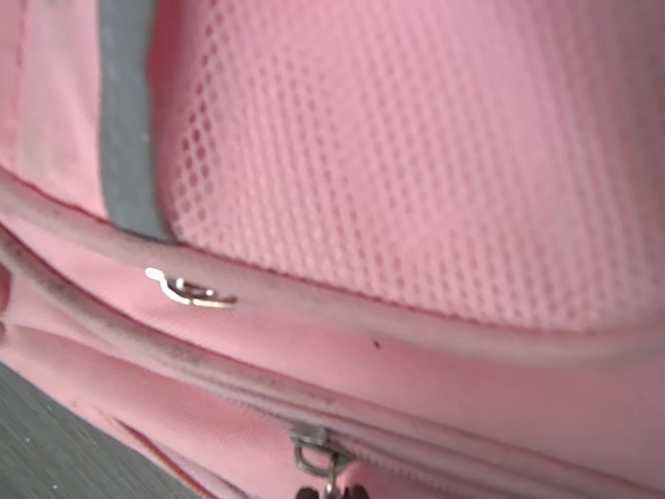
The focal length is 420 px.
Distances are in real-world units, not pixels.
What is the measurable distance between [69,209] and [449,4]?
59 millimetres

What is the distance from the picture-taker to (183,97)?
2.14 inches

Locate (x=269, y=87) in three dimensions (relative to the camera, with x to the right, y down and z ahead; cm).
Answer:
(-0.8, -1.8, 5.2)

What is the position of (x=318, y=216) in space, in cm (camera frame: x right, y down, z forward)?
(-0.2, -0.4, 5.4)

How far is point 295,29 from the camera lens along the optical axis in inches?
2.00

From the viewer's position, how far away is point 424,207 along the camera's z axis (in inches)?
2.06

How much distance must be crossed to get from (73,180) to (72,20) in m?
0.02

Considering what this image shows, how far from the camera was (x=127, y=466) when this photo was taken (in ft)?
0.54

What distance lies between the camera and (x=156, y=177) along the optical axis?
0.188 feet

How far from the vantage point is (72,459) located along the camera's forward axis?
167mm

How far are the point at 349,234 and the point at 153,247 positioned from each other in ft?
0.09

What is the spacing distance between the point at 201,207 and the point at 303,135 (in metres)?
0.02

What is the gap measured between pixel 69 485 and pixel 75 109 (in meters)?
0.17

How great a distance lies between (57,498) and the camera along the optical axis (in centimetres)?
17.2

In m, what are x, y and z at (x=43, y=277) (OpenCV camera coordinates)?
(-0.052, 0.005, 0.076)

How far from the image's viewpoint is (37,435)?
16.6 cm

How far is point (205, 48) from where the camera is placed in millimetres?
53

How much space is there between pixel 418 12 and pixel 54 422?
0.19 m
